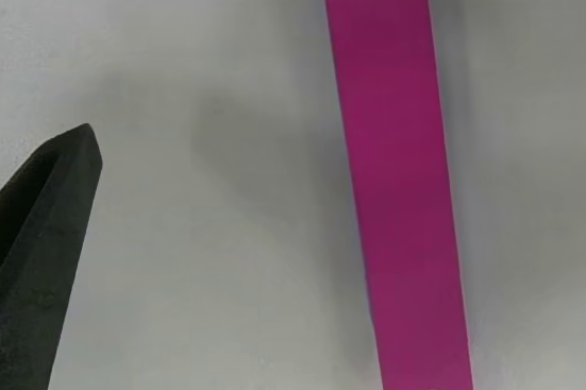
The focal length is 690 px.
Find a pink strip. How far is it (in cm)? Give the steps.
Location: (391, 128)
Opposite edges: (344, 137), (444, 125)
Span in the image = √((444 − 344)² + (137 − 125)²) = 101 px
Real span ≈ 2.0 cm
Distance = focal length × real span / span in the image = 690 × 2.0 / 101 = 13.7 cm
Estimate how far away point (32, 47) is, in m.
0.142
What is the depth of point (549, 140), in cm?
15.1
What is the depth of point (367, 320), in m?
0.158
